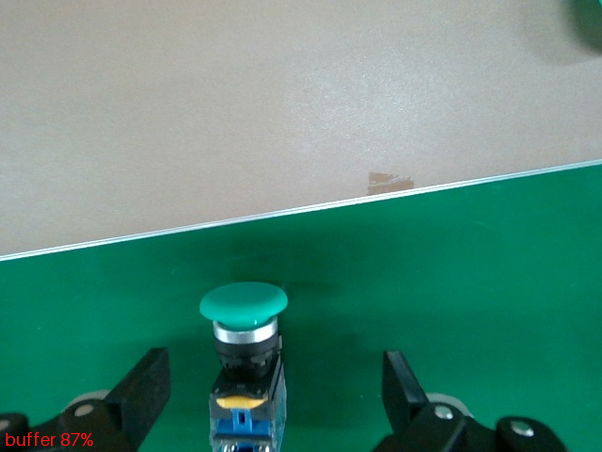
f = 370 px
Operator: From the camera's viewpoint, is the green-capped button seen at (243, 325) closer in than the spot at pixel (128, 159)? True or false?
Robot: true
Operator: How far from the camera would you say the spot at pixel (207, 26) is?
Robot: approx. 9.2 in
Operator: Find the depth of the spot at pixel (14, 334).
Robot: approx. 7.4 in
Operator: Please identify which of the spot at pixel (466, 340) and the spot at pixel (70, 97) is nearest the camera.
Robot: the spot at pixel (466, 340)
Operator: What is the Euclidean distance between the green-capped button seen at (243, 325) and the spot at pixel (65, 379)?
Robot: approx. 4.4 in
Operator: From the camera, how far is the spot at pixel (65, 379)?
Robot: approx. 7.5 in
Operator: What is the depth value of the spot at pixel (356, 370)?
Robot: approx. 7.1 in
